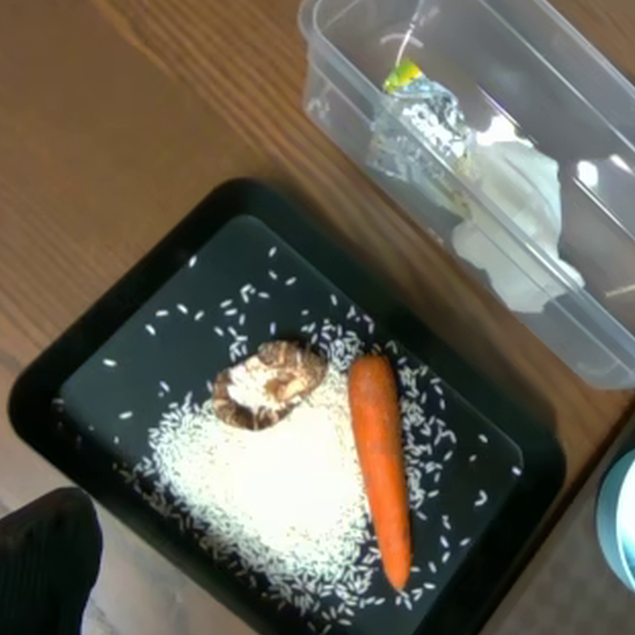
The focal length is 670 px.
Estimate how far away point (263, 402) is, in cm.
38.0
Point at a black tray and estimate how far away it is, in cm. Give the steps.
Pixel: (248, 234)
Edges: (115, 286), (498, 600)
Span in pixels = √((498 - 115)² + (600 - 286)²) = 495 px
Physical span ≈ 29.3 cm
Distance from the camera = focal length · physical span / span in pixels = 670 · 29.3 / 495 = 39.7 cm
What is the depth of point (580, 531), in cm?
43.6
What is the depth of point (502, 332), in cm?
45.4
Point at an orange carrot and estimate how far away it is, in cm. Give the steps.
Pixel: (375, 406)
Edges: (368, 356), (397, 590)
Span in pixels = √((397 - 368)² + (590 - 356)²) = 236 px
Physical span ≈ 13.6 cm
Distance from the camera = focal length · physical span / span in pixels = 670 · 13.6 / 236 = 38.6 cm
